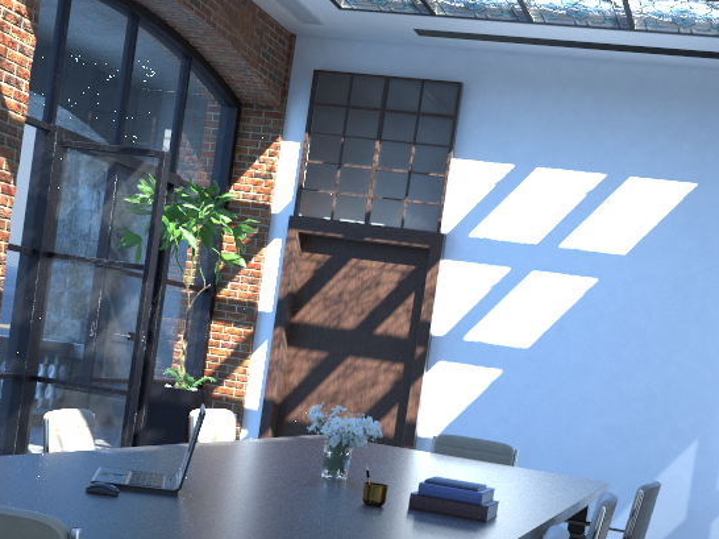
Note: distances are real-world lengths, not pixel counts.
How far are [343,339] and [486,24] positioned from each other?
2.88 metres

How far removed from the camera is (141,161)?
312 inches

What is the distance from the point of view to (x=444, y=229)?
32.7 ft

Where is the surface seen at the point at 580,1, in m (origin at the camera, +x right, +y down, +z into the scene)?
(1.56, -1.87, 8.42)

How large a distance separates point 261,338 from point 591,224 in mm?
3039

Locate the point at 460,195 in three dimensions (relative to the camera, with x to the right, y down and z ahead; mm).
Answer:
(853, -616, 9945)

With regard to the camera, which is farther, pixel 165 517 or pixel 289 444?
pixel 289 444

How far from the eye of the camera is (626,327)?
9.38m

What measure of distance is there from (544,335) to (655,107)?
6.70 ft

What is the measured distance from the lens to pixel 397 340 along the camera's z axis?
32.9 feet

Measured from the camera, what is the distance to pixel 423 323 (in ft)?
32.2

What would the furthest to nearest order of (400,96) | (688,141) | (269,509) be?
(400,96) → (688,141) → (269,509)

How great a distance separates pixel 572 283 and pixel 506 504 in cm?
499

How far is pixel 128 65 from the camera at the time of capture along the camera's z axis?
8.89 meters

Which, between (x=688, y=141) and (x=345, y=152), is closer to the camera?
(x=688, y=141)

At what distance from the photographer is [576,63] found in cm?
976

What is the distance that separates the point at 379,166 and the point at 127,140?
2212 mm

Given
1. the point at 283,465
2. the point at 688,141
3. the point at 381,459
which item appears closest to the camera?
the point at 283,465

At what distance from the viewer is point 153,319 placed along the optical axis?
9530mm

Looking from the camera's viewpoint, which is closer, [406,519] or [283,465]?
[406,519]

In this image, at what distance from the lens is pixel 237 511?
356 cm

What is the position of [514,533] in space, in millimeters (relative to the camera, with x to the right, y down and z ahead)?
(530, 903, 3922)

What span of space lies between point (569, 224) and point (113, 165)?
373 cm
